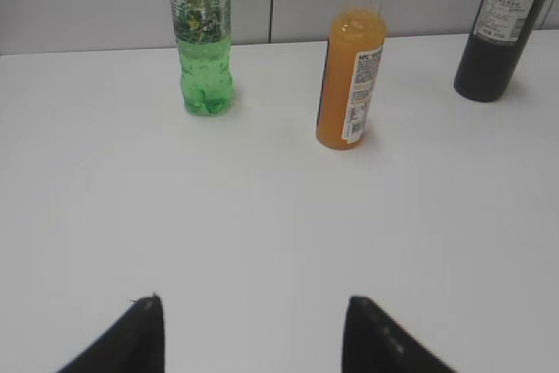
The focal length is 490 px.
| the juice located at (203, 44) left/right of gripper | left |
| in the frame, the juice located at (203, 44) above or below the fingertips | above |
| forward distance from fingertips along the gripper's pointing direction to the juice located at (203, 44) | 0.417m |
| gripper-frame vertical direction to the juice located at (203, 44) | up |
